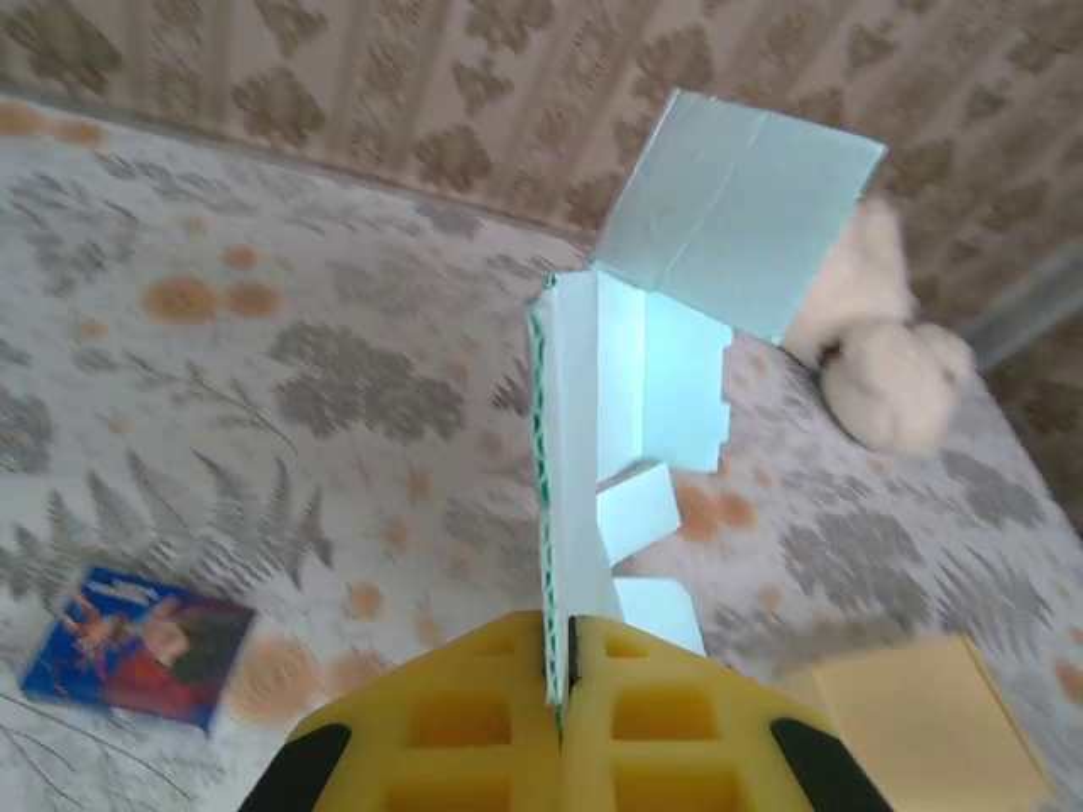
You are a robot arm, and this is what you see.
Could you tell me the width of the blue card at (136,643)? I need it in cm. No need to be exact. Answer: 7 centimetres or so.
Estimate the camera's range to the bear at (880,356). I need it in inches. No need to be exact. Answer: It's roughly 21 inches from the lens.
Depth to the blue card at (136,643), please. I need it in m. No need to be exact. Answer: The blue card at (136,643) sits about 0.27 metres away.
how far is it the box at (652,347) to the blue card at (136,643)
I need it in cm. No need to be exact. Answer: About 25 centimetres.
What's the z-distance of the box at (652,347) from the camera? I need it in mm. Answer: That's 282 millimetres.
